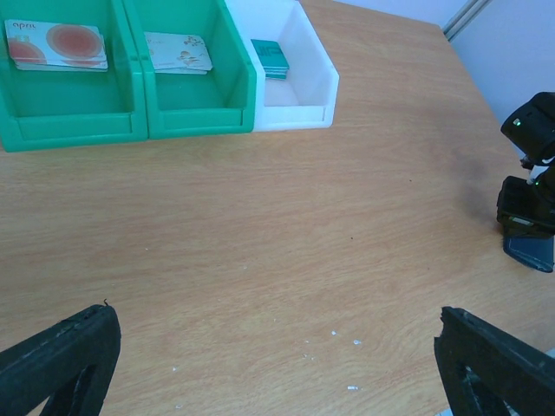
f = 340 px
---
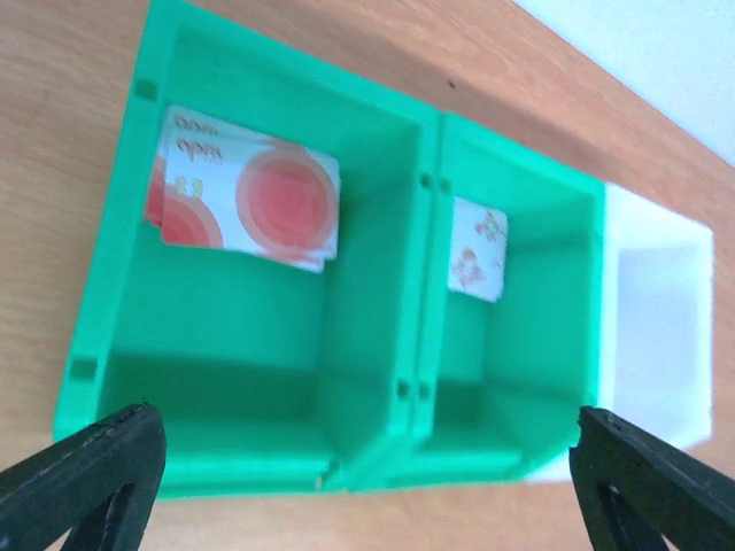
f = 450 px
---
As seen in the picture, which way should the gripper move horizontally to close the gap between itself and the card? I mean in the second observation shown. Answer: Right.
